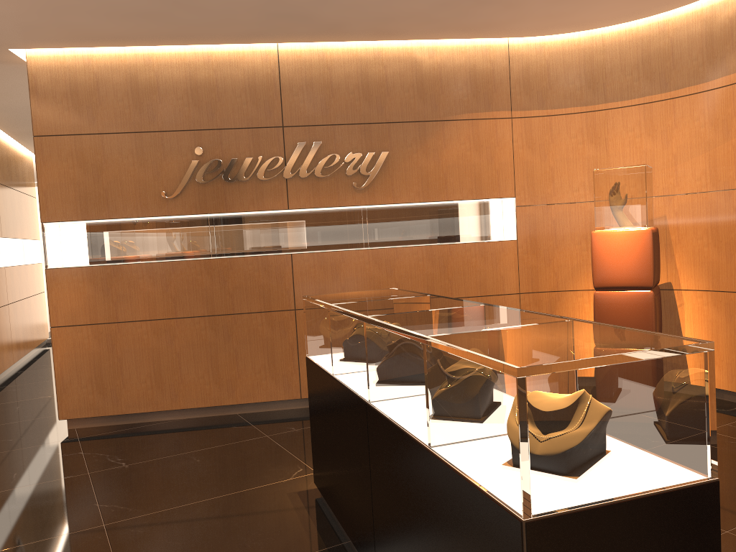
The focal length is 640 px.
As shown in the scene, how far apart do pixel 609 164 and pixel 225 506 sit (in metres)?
4.43

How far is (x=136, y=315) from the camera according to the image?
5.69 meters

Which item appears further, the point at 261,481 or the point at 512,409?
the point at 261,481

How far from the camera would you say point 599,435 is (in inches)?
63.1

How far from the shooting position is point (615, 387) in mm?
1612

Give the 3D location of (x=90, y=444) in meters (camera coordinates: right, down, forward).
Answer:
(-2.28, 1.38, 5.22)

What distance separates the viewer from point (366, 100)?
5835 mm

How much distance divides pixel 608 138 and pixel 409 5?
7.50ft

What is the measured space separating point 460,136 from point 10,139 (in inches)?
288

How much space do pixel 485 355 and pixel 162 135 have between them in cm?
470

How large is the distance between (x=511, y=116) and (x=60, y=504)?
484 cm

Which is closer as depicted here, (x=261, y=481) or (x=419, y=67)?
(x=261, y=481)

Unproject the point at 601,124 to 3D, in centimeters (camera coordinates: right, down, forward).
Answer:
(216, -140, 589)

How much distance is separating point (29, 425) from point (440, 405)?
5279 mm

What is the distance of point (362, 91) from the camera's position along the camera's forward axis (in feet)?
19.1

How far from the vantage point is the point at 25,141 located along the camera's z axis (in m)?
9.62

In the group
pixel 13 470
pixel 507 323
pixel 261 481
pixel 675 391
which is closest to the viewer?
pixel 675 391

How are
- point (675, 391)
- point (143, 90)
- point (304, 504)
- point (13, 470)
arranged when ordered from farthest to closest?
point (143, 90) → point (13, 470) → point (304, 504) → point (675, 391)

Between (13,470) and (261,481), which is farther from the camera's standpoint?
(13,470)

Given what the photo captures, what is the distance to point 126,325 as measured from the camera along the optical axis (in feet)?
18.6

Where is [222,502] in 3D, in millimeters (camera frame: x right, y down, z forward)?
(-888, 1379, 3887)

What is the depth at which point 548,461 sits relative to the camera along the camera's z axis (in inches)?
61.5

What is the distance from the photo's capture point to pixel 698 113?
17.5ft
